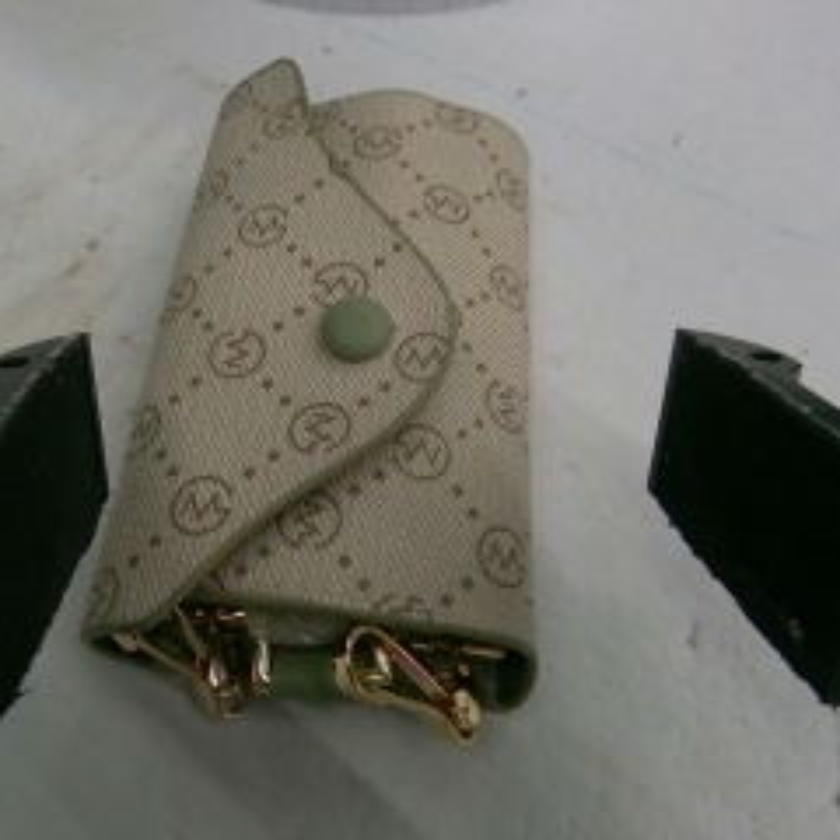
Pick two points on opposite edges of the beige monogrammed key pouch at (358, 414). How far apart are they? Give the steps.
Actual span ≈ 5.7 cm
Endpoints: (152, 365), (527, 455)
Apparent span = √((527 - 152)² + (455 - 365)²) = 386 px
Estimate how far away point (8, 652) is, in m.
0.079
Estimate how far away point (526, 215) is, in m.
0.143
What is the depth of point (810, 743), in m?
0.112
